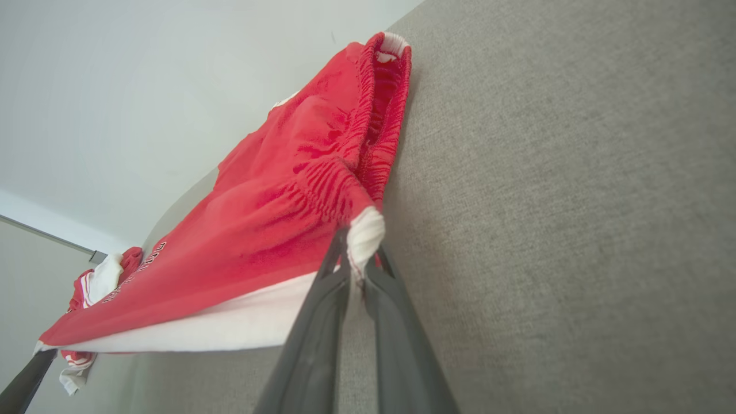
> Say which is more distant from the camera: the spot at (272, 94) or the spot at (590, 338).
spot at (272, 94)
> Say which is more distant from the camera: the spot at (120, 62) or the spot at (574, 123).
spot at (120, 62)
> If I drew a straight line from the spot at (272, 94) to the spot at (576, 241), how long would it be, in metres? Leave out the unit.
0.618
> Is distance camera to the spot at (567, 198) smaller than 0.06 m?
No.
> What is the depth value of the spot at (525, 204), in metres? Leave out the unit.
0.117
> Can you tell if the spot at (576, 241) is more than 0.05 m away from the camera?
Yes.
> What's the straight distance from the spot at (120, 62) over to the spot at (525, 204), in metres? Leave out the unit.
0.776
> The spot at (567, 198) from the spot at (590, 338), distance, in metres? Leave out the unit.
0.052
